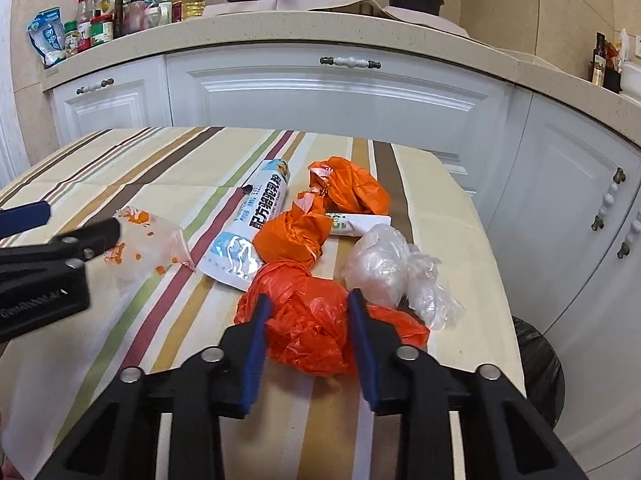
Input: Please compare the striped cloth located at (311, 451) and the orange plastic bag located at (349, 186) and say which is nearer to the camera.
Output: The striped cloth.
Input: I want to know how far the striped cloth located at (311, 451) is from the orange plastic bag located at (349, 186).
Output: About 7 in, straight-line.
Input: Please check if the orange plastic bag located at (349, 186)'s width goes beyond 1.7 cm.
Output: Yes.
